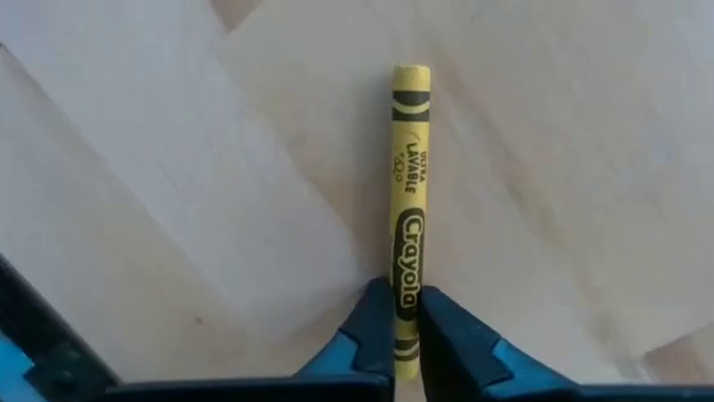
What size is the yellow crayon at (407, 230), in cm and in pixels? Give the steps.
Actual span ≈ 7.3 cm
Endpoints: (405, 378), (411, 65)
Span in the image = √((411 − 405)² + (378 − 65)²) = 313 px
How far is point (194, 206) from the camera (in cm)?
10.1
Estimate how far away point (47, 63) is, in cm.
9.3
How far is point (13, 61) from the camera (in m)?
0.094
